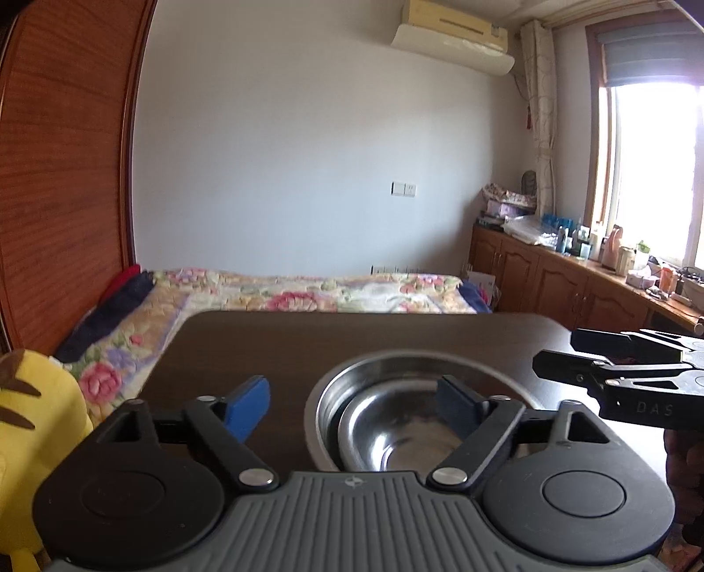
Relative to the camera, the surface at <227, 196> is deeper than the dark wooden table at <264, 343> by 5.0 feet.
In the comparison between the large steel bowl at <387, 365> and the surface at <584, 242>, the closer to the camera is the large steel bowl at <387, 365>.
Of the surface at <440, 65> and the floral cover at <308, 295>, the one nearer the lens is the floral cover at <308, 295>.
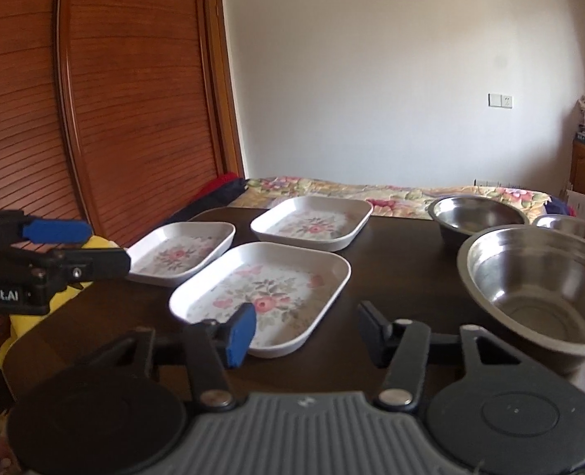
Relative to the camera, the smaller floral plate at <182, 253> is deeper than the large steel bowl at <550, 288> by 0.7 feet.
In the comparison between the surface at <65, 109> and the large floral plate at <265, 292>, the closer to the camera is the large floral plate at <265, 292>.
Of the dark table at <393, 263> and the surface at <461, 115>, the one nearer the lens is the dark table at <393, 263>.
